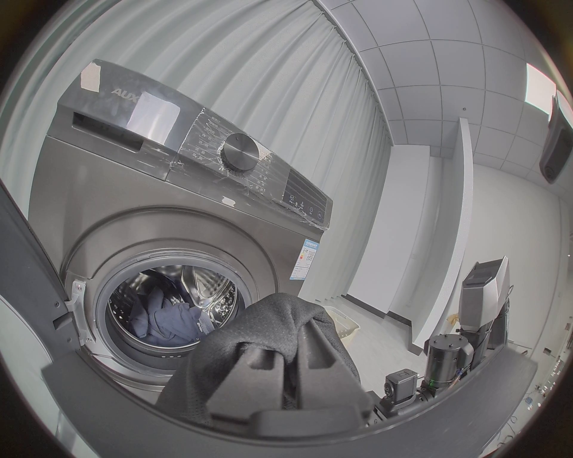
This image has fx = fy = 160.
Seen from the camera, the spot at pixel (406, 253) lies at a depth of 194.2 centimetres.
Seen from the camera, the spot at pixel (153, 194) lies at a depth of 16.2 centimetres.
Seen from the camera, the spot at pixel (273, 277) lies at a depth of 34.8 centimetres.
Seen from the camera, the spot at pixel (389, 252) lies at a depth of 209.6 centimetres.
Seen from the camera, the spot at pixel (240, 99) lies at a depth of 63.6 centimetres.
